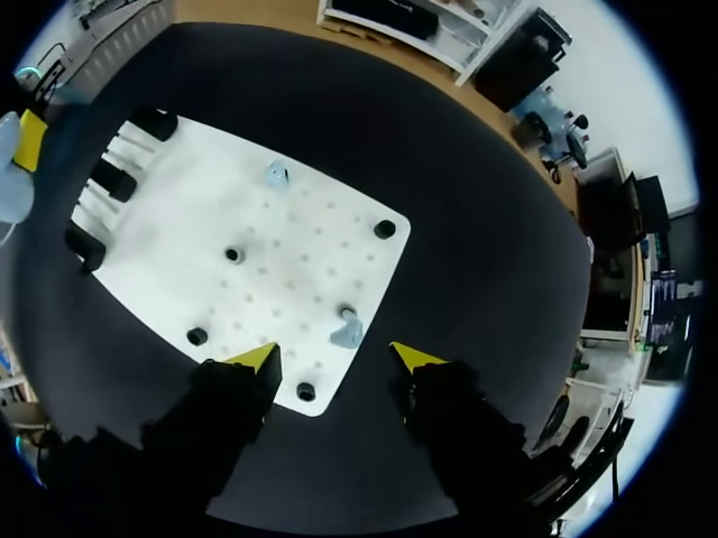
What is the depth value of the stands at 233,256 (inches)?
~5.4in
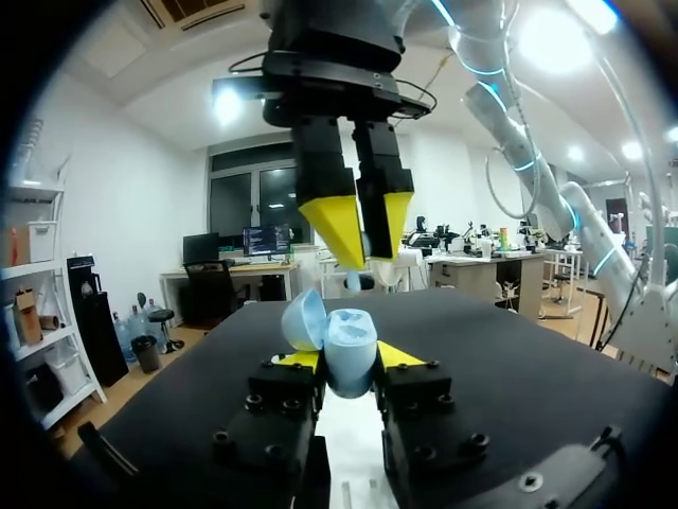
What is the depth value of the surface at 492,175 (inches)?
~109.7in
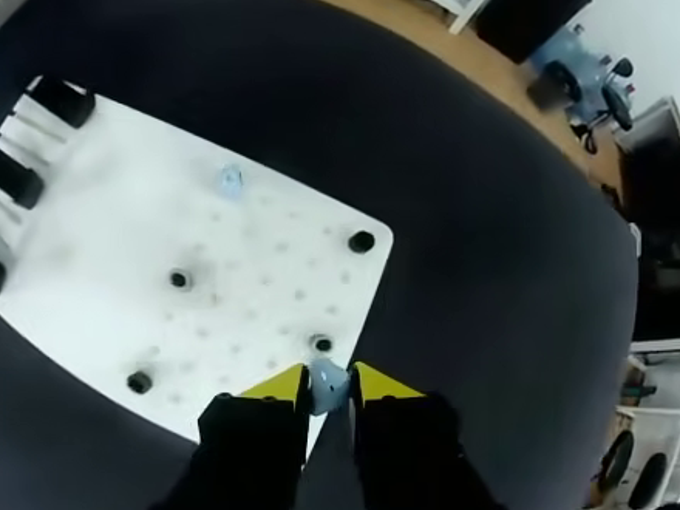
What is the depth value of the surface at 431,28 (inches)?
~53.7in
